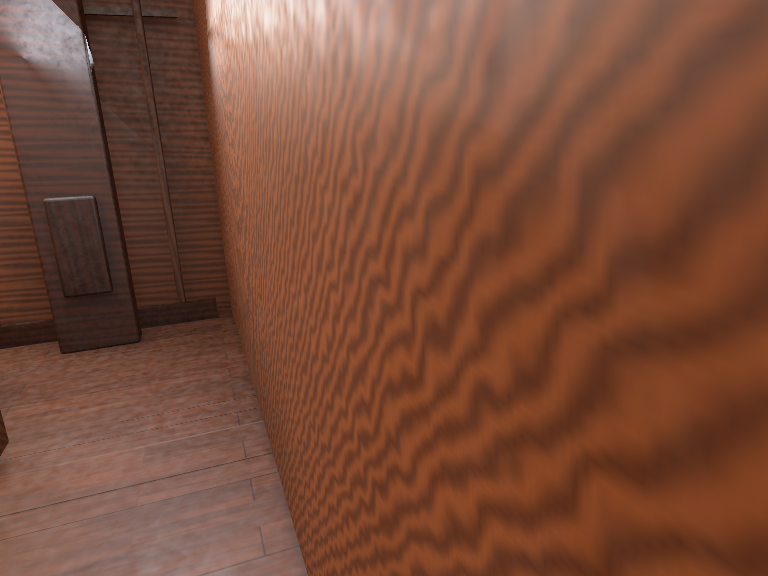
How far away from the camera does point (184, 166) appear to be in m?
3.457

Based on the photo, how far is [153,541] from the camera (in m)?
1.562

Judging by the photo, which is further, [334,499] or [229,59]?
[229,59]

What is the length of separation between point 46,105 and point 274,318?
7.602ft

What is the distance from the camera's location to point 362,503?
2.265ft

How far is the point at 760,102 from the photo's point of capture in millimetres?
150

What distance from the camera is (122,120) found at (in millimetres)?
3270

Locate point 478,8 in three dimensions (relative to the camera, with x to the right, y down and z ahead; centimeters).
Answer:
(5.1, -15.1, 28.0)

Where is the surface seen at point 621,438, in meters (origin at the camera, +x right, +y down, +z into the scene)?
(0.102, 0.065, 0.221)

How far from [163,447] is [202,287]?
1796 millimetres

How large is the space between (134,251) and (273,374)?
2.390 m

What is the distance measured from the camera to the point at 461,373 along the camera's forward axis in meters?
0.358

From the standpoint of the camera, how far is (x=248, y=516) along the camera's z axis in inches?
64.99

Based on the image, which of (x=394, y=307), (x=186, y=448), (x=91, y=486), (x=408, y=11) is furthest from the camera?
(x=186, y=448)

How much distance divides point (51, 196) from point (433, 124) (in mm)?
3159

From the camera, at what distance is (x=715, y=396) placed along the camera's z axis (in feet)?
0.580

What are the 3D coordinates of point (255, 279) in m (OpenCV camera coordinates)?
(-0.424, -0.028, 1.704)

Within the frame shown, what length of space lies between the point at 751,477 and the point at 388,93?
0.349m

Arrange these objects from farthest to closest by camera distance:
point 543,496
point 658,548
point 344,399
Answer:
point 344,399
point 543,496
point 658,548

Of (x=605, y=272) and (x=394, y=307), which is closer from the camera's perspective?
(x=605, y=272)

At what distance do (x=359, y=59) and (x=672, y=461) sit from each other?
408 mm

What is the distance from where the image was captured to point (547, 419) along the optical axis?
270 millimetres

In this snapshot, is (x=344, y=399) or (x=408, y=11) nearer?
(x=408, y=11)
